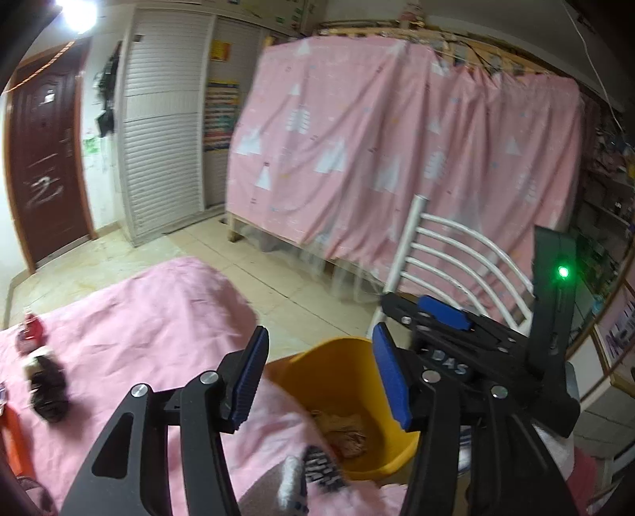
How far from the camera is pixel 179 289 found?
9.94 inches

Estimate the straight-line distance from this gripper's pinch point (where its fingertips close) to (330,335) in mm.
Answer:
1115

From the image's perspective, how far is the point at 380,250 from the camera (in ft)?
3.980

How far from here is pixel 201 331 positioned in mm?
211

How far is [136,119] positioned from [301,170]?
1331mm

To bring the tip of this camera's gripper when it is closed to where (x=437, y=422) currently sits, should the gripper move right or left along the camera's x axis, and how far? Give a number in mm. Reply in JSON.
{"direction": "right", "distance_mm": 33}

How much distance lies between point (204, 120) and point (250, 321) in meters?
2.081

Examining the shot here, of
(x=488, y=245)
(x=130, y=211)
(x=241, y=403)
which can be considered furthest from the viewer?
(x=130, y=211)

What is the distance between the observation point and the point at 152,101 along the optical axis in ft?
3.770

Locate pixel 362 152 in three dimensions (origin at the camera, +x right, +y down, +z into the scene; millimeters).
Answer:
(216, -590, 1105)

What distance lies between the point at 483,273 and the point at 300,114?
128.7cm

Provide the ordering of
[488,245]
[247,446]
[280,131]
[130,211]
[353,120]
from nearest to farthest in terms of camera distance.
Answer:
[247,446] → [488,245] → [353,120] → [280,131] → [130,211]

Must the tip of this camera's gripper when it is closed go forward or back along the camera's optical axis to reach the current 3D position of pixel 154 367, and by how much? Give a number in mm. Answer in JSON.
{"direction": "forward", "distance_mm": 46}

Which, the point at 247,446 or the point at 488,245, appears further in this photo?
the point at 488,245

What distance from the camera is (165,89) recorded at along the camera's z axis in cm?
116.9

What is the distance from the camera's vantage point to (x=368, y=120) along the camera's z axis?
102.0cm

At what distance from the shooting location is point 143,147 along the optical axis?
129.9 cm

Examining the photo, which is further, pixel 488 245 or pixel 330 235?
pixel 330 235

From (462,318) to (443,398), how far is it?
15.6cm

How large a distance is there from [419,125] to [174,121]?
1737 mm

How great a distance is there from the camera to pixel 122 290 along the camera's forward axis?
239 mm

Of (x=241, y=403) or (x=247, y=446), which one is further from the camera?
(x=247, y=446)

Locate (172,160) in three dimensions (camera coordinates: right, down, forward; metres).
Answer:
(-1.179, -0.890, 1.564)

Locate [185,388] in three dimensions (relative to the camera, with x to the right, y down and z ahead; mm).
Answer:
(-44, 39, 65)

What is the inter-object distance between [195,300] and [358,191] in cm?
108.5

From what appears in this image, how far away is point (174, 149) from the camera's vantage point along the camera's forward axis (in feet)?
5.007

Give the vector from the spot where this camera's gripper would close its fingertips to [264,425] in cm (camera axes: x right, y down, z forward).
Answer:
(-4.2, 8.4, 2.5)
